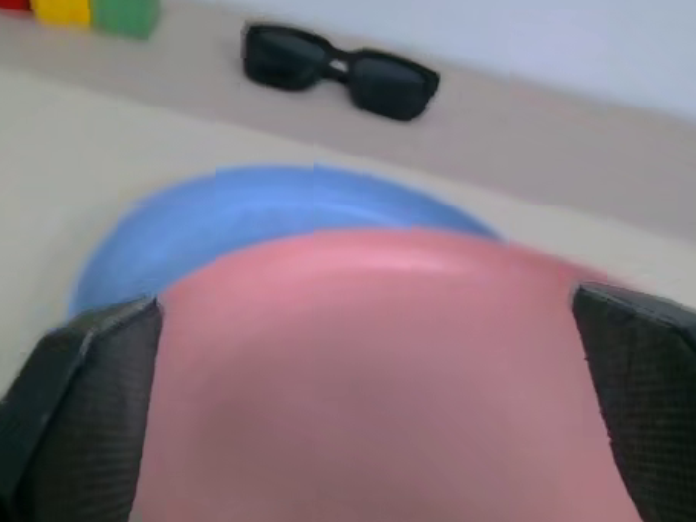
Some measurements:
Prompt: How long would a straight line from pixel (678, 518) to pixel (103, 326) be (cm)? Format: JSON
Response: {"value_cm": 7.5}

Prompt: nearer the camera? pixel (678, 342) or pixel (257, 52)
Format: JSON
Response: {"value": "pixel (678, 342)"}

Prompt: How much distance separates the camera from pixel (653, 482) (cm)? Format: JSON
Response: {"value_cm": 8.1}

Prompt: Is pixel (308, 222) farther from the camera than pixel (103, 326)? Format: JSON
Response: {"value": true}

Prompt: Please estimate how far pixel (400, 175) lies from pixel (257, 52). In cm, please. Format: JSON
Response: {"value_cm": 15.2}

